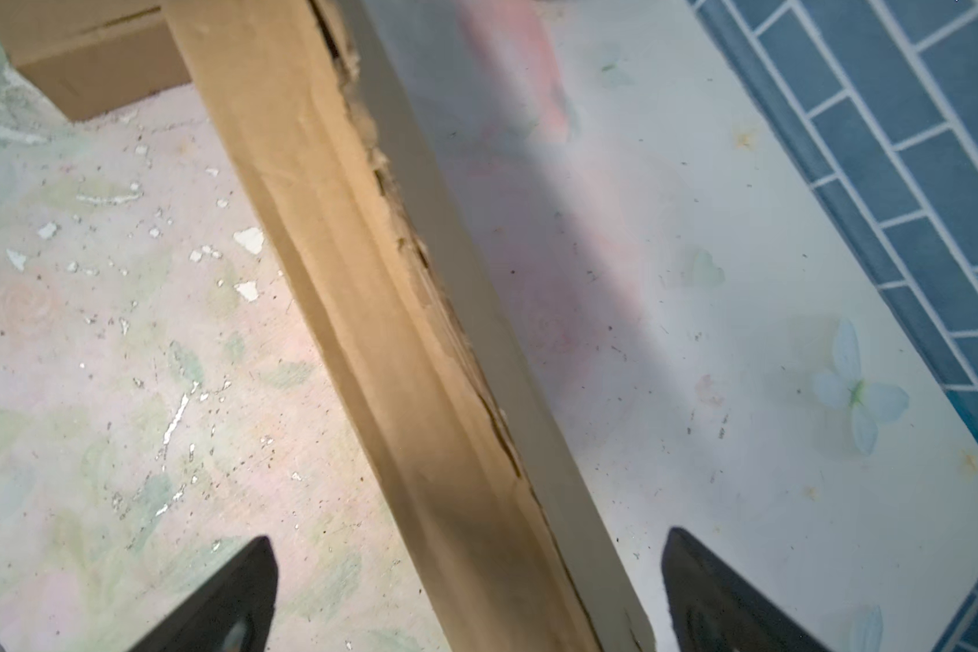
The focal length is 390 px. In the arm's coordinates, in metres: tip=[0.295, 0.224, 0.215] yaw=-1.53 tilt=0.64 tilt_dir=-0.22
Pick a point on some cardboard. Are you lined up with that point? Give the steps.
Cardboard: pixel (78, 22)
Spot straight below the gripper: (435, 502)
Gap right in the image ≈ -0.201 m
Gap up in the image ≈ 0.238 m
Image right, in the arm's axes = (cos(yaw), sin(yaw)) = (cos(-1.53), sin(-1.53)) = (0.041, -0.999)
Image up, in the arm's axes = (-sin(yaw), cos(yaw)) = (0.999, 0.041)
Move = gap right × image right + gap up × image up = -0.201 × (0.041, -0.999) + 0.238 × (0.999, 0.041) = (0.230, 0.211) m
Goal = tip + move = (0.295, 0.224) + (0.230, 0.211) = (0.525, 0.435) m
Length of the move = √(0.230² + 0.211²) = 0.312 m
Lined up (within 0.02 m)? 0.312 ≥ 0.02, so no
